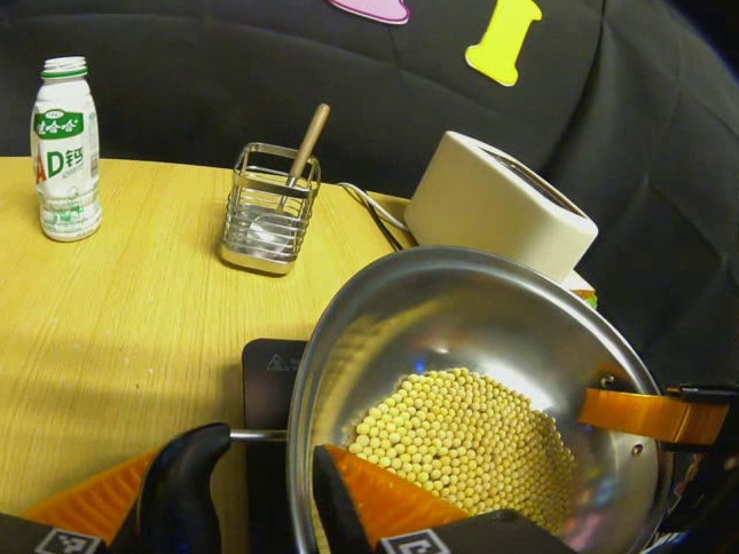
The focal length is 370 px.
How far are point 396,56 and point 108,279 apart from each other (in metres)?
0.607

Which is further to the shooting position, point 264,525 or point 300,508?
point 264,525

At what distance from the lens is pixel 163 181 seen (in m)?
0.405

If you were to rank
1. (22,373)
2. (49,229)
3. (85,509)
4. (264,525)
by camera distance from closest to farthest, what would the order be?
(85,509), (264,525), (22,373), (49,229)

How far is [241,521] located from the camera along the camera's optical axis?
6.06 inches

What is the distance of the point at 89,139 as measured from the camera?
0.741 ft

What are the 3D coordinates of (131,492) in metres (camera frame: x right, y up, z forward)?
(-0.065, -0.076, 0.075)

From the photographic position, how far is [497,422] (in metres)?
0.232

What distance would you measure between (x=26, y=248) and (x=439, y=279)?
36.3 centimetres

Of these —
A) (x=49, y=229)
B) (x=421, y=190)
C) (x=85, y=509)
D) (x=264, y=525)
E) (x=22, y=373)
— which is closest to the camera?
(x=85, y=509)

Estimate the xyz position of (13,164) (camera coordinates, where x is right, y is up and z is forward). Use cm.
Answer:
(-49.6, 20.5, 32.0)

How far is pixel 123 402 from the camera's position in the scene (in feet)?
0.598

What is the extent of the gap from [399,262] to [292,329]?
5.32 inches

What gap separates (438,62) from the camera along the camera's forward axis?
577 millimetres

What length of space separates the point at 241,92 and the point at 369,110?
228mm

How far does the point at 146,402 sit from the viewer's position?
0.626ft

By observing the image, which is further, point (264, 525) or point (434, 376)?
point (434, 376)

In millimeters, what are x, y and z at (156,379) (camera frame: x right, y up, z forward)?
(-139, -80, 207)

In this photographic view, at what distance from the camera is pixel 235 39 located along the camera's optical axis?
16.97 inches

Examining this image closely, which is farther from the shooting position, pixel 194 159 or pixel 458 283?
pixel 194 159

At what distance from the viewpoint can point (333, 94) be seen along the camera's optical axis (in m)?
0.557

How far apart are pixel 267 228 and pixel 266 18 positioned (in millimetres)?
421

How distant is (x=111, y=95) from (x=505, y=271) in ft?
1.945
